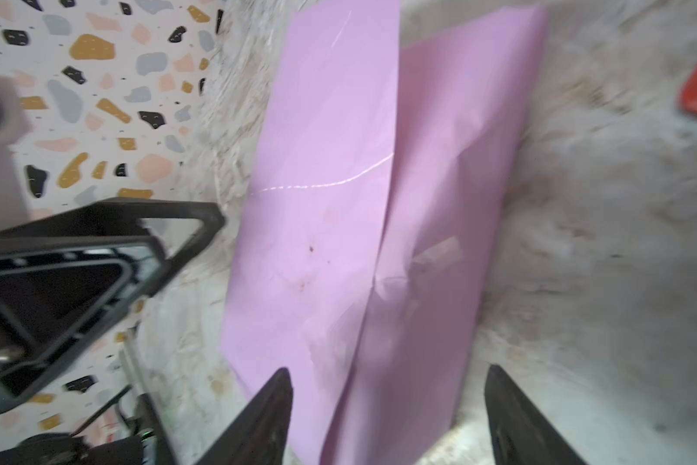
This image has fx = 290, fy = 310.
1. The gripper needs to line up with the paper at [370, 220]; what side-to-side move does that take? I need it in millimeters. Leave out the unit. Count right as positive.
-6
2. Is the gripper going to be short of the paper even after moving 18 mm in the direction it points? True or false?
True
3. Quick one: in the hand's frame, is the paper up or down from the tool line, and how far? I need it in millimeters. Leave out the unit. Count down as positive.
-35
